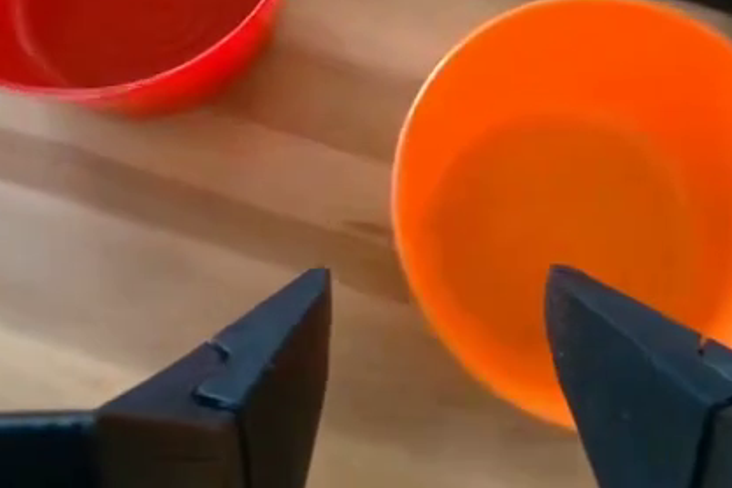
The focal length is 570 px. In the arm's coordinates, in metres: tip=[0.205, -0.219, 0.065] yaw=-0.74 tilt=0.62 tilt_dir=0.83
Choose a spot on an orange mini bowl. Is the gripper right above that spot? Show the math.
Orange mini bowl: at (618, 192)
Going straight down, the gripper lands at: (430, 306)
Error right in the image ≈ 0.071 m
Error up in the image ≈ 0.043 m
Image right, in the arm's axes = (cos(yaw), sin(yaw)) = (cos(-0.74), sin(-0.74)) = (0.738, -0.674)
Image up, in the arm's axes = (-sin(yaw), cos(yaw)) = (0.674, 0.738)
Move = error right * image right + error up * image up = 0.071 * (0.738, -0.674) + 0.043 * (0.674, 0.738) = (0.081, -0.016) m
New position = tip + move = (0.205, -0.219) + (0.081, -0.016) = (0.286, -0.235) m
Distance to move = sqrt(0.081^2 + (-0.016)^2) = 0.083 m
Lined up (within 0.02 m)? 0.083 >= 0.02, so no
